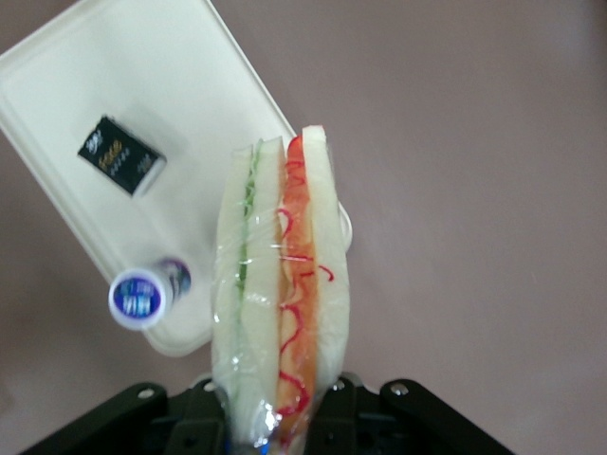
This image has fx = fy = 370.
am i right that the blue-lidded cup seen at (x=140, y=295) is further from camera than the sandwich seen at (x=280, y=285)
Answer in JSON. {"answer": true}
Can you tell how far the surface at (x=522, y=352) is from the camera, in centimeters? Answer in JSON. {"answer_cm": 43.2}
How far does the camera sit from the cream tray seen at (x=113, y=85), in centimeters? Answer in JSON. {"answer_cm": 39.8}
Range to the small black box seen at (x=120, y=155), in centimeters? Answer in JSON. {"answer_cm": 37.5}
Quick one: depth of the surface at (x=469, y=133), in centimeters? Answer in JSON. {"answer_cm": 40.8}
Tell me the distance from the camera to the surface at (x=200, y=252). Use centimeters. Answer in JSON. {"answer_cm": 41.6}
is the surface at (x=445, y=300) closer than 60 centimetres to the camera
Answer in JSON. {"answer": true}
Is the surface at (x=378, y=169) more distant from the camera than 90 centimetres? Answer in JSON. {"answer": false}
